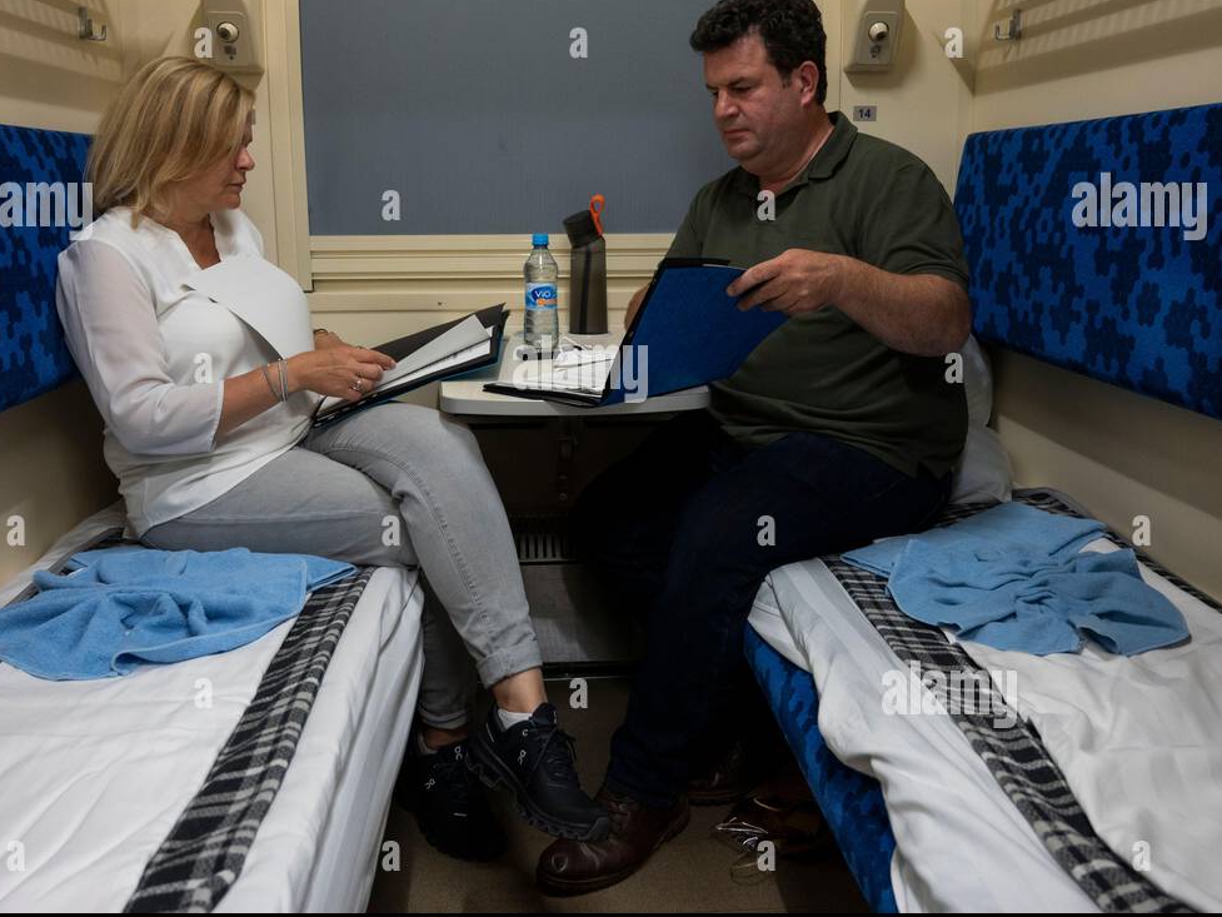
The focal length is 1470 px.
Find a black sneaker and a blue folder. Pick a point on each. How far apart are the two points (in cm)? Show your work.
Black sneaker: pixel (538, 773), depth ≈ 193.7 cm
Blue folder: pixel (673, 337), depth ≈ 193.4 cm
Offset in the image plane ≈ 60.0 cm
Depth offset = 193.7 − 193.4 = 0.3 cm
Straight-line distance = √(offset in the image plane² + depth offset²) = √(60.0² + 0.3²) = 60.0 cm
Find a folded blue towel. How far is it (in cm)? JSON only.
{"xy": [151, 608], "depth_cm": 183.7}
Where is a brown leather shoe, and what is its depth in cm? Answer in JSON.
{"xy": [613, 850], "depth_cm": 203.2}
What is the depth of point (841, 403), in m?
2.20
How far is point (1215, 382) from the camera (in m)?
1.87
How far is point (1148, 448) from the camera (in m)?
2.14
